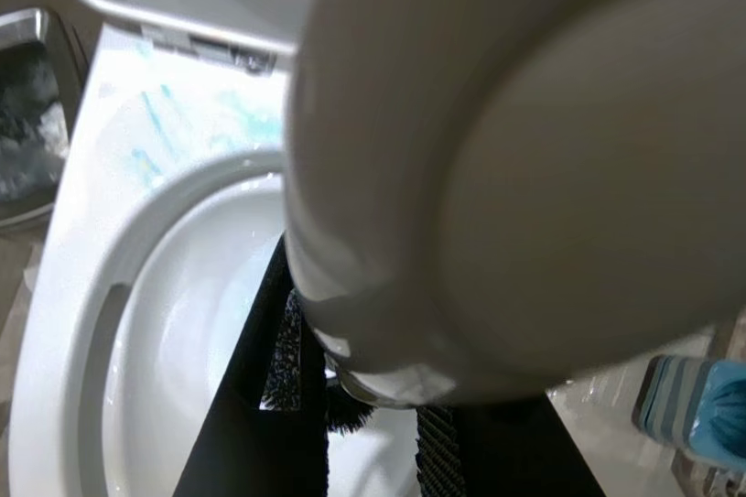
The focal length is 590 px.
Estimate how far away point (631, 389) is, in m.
0.76
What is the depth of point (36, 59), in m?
0.67
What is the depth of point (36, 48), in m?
0.65
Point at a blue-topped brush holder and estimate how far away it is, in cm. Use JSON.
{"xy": [723, 410], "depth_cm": 59.7}
